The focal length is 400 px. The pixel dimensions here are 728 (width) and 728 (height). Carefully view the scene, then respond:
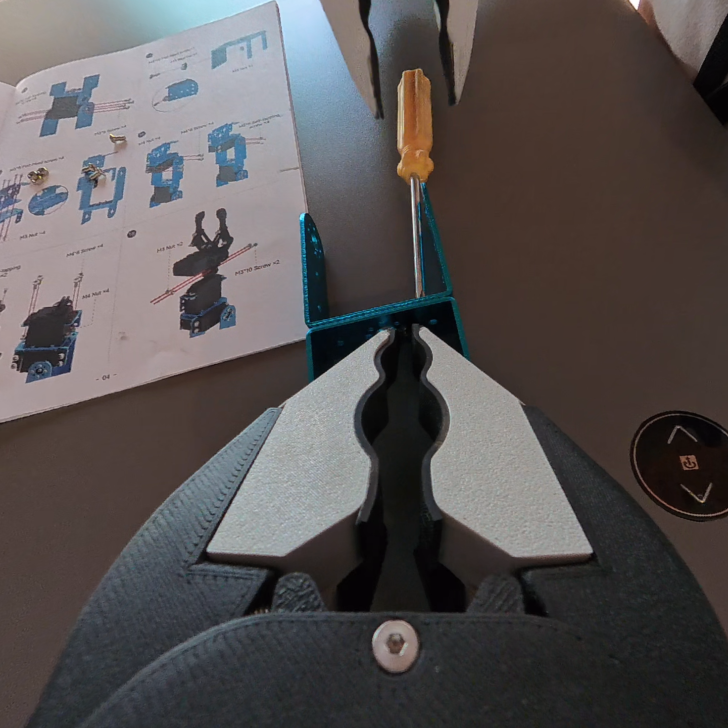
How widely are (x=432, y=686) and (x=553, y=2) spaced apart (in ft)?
1.086

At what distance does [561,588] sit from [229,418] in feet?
0.470

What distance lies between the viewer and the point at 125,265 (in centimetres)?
22.6

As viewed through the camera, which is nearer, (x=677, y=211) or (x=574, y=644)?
(x=574, y=644)

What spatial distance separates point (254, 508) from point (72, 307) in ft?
0.661

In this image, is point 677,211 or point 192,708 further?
point 677,211

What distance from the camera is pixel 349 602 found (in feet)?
0.432

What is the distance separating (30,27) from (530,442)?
1.729ft

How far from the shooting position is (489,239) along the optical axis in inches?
6.88

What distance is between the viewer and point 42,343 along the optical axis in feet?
0.709

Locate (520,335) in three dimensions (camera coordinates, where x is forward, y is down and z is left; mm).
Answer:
(153, -11, -63)

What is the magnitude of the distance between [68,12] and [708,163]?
1.638ft

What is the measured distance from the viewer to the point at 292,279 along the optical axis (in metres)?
0.194

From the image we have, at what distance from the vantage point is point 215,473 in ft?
0.272

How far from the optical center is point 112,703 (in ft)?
0.161

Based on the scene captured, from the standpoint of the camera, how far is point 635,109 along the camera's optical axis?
183 millimetres

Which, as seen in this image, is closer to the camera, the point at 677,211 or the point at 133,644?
the point at 133,644

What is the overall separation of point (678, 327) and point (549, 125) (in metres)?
0.123

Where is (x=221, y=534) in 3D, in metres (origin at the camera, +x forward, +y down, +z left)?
(0.071, 0.029, 0.024)

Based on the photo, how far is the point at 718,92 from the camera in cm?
16.6

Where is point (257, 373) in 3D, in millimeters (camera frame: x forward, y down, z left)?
(178, 4, 45)
